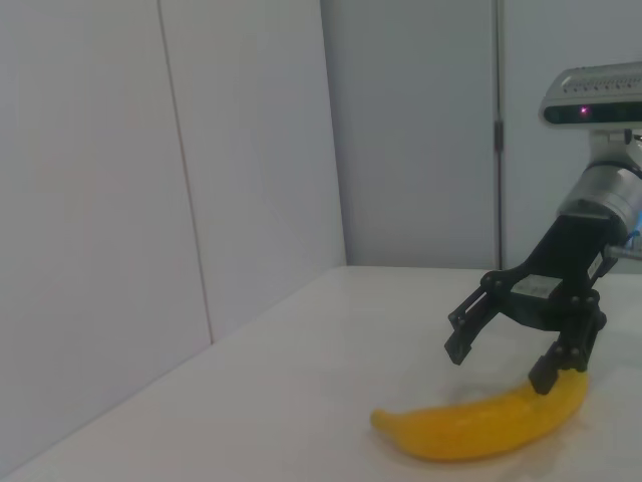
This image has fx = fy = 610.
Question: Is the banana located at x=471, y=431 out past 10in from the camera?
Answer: yes

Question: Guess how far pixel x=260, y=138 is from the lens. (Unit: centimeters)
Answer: Pixel x=260, y=138 sits about 77.1cm away.

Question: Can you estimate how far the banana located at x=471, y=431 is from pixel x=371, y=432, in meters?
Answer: It's about 0.086m.

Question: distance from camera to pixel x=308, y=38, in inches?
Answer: Somewhere near 34.1in.

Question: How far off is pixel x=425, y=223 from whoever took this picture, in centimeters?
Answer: Estimated at 93.0cm.

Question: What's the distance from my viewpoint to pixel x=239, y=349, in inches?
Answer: 26.2in or so.

